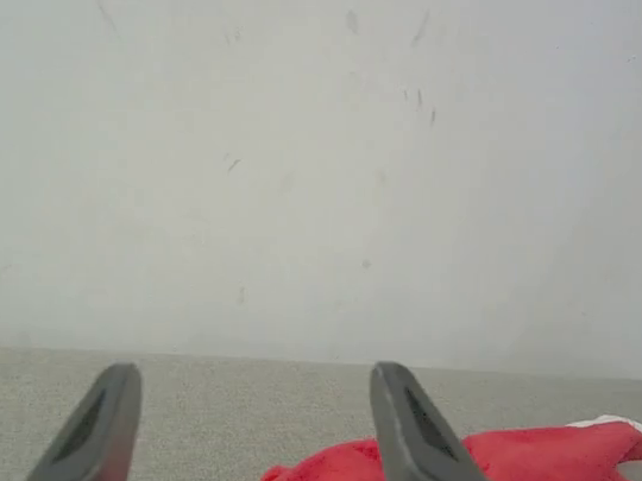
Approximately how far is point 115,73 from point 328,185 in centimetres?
21.2

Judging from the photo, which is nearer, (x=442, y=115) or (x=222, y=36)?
(x=222, y=36)

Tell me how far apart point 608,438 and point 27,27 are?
49.3 centimetres

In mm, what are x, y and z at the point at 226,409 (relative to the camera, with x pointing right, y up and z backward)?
(-60, -108, -360)

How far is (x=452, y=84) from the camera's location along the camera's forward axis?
0.56 m

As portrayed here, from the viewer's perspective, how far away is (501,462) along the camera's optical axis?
0.30 m

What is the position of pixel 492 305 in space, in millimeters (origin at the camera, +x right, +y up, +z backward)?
(192, -76, -674)

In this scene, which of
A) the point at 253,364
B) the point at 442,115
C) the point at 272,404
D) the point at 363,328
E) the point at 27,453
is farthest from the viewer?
the point at 363,328

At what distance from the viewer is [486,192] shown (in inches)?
24.20

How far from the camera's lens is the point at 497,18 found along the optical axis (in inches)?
21.66

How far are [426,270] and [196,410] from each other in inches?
13.60

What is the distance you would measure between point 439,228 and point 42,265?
389mm

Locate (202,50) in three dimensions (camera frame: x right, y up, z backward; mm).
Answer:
(-98, 155, -490)

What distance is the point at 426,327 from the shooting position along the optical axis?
659 mm

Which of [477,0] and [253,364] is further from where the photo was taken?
[477,0]

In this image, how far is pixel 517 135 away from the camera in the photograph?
23.62 inches

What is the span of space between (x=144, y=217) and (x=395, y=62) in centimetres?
26.3

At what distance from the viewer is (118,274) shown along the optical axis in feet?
1.77

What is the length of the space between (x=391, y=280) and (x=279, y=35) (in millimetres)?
269

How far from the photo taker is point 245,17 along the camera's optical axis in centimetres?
49.0

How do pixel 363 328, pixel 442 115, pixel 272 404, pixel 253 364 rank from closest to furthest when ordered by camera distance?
pixel 272 404, pixel 253 364, pixel 442 115, pixel 363 328

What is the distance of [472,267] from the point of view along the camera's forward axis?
2.122 feet

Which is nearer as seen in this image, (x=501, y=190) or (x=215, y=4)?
(x=215, y=4)
